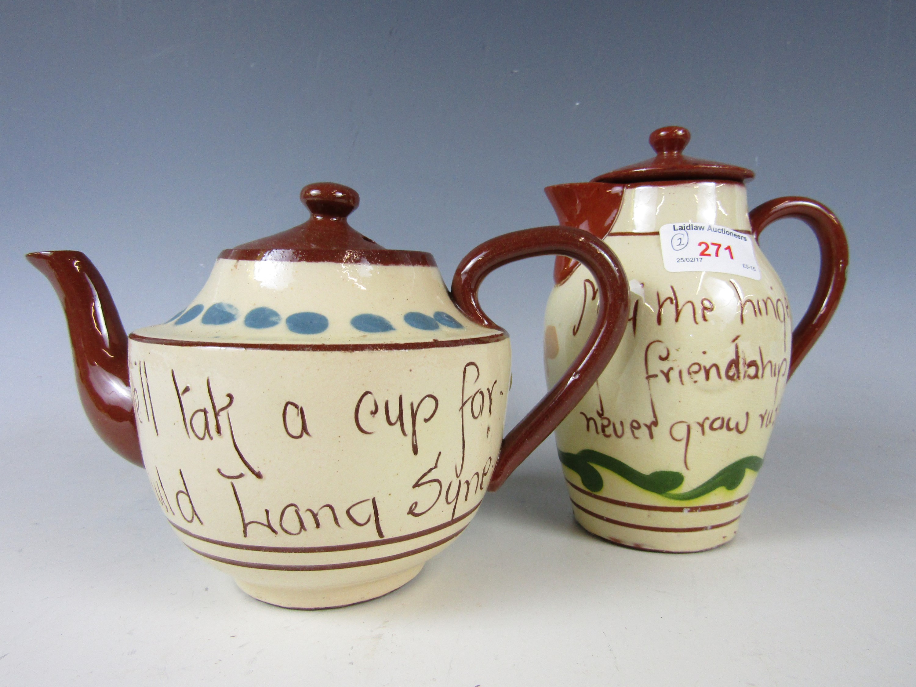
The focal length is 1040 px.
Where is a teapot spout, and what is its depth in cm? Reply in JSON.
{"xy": [95, 347], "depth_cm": 35.6}
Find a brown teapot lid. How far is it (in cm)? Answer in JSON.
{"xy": [326, 234], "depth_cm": 33.9}
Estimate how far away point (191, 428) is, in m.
0.315
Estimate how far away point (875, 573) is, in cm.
37.9
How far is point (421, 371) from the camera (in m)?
0.318
